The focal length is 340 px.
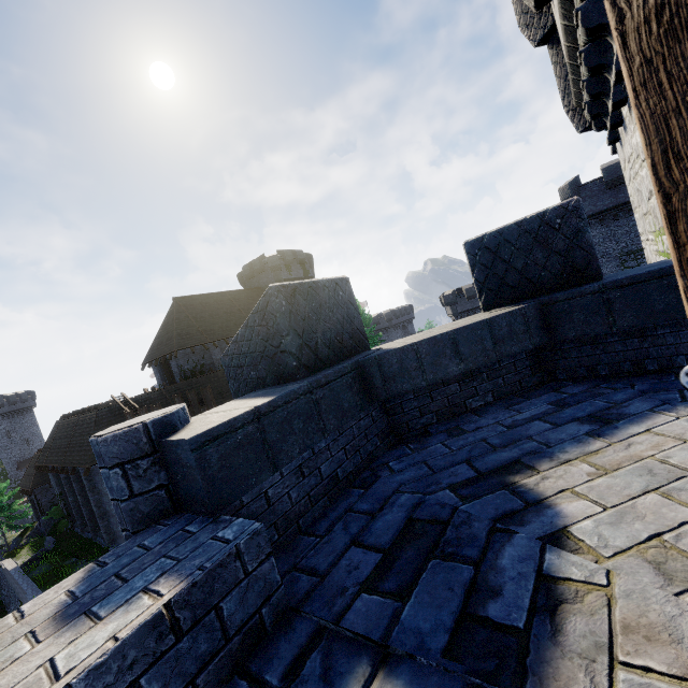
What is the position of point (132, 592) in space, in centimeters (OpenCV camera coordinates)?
(-102, 120, 165)

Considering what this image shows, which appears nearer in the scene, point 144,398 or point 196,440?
point 196,440

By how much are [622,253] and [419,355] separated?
36.9 m

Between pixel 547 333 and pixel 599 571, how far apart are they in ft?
9.58

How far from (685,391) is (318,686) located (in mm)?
3579

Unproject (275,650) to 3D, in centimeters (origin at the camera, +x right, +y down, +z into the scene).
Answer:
(-34, 153, 171)

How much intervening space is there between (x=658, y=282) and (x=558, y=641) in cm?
347

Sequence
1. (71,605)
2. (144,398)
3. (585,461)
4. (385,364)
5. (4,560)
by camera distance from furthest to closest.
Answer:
1. (4,560)
2. (144,398)
3. (385,364)
4. (585,461)
5. (71,605)

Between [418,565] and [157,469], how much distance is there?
1.84 m

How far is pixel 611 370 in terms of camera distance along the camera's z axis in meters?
3.81

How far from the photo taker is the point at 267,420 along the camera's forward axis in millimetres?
2645

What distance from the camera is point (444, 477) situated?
111 inches

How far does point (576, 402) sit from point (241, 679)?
354 cm

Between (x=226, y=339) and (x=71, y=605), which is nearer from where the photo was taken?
(x=71, y=605)

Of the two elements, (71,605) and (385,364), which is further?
(385,364)

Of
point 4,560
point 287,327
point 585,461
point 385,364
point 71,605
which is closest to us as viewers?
point 71,605

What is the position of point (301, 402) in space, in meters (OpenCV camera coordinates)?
(-0.36, 0.50, 2.95)

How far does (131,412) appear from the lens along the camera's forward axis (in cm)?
2156

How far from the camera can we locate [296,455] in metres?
2.79

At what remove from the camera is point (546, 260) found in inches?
163

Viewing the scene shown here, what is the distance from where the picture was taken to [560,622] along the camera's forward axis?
4.68 feet

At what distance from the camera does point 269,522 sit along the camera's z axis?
2479 millimetres

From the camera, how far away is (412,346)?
3771 millimetres
